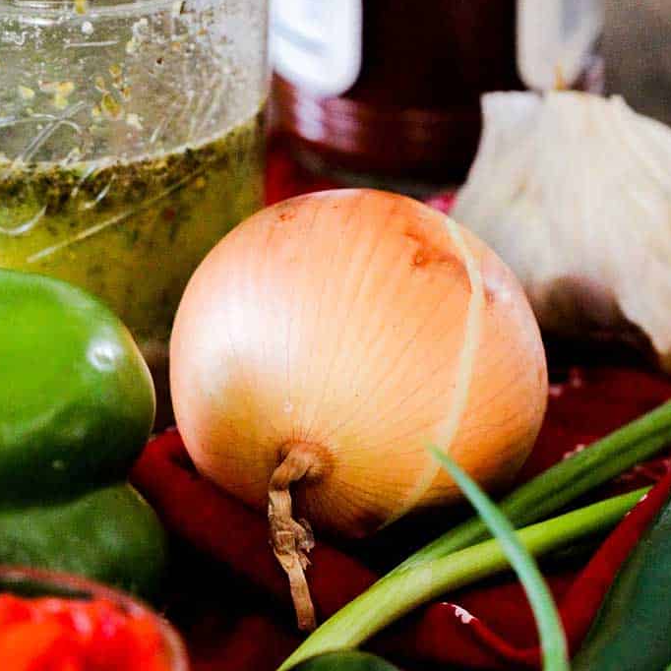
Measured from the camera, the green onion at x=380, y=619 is 48.2 centimetres away.
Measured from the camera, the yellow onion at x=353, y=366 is 48.8 centimetres away.
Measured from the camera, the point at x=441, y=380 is 49.0 centimetres away.
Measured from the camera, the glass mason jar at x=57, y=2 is 51.3 centimetres away.
